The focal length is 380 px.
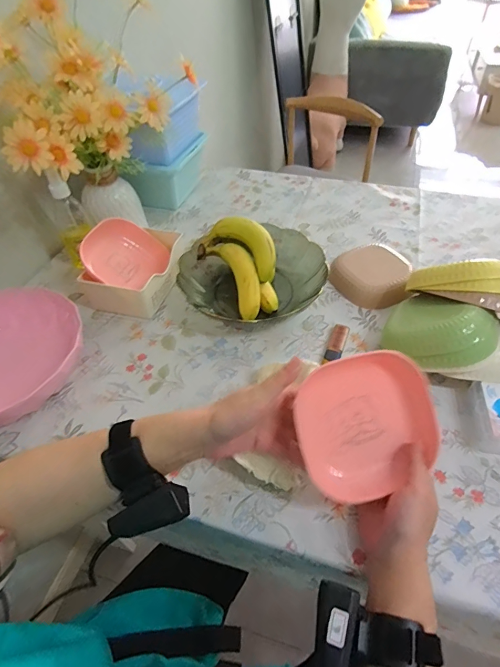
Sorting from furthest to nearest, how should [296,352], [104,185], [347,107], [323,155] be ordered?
[323,155] > [347,107] > [104,185] > [296,352]

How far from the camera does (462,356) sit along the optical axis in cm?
46.7

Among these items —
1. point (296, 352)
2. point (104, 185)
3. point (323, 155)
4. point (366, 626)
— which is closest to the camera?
point (366, 626)

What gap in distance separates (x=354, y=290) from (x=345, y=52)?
7.844ft

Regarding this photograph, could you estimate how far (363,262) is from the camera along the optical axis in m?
0.65

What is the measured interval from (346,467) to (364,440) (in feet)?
0.12

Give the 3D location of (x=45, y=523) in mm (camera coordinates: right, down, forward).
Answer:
(-179, 167, 347)

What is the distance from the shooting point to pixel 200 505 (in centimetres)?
43.3

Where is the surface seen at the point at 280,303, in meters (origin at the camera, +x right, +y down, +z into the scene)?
(0.053, -0.051, 0.647)

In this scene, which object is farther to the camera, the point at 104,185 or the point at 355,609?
the point at 104,185

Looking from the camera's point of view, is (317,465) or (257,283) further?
(257,283)

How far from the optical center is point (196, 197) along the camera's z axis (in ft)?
2.89

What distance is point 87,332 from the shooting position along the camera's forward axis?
24.49 inches

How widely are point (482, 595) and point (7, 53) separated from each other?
81.9cm

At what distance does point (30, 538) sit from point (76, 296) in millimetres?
433

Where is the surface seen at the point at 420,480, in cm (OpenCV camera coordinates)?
(16.6, 14.3, 36.8)

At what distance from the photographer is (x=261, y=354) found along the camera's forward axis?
0.57m

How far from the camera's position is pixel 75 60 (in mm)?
533

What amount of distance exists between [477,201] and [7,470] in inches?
37.34

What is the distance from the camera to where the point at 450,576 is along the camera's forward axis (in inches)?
14.66

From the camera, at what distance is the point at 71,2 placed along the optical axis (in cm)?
56.8

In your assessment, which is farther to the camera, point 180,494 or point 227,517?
point 227,517

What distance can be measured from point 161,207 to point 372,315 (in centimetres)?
51.3
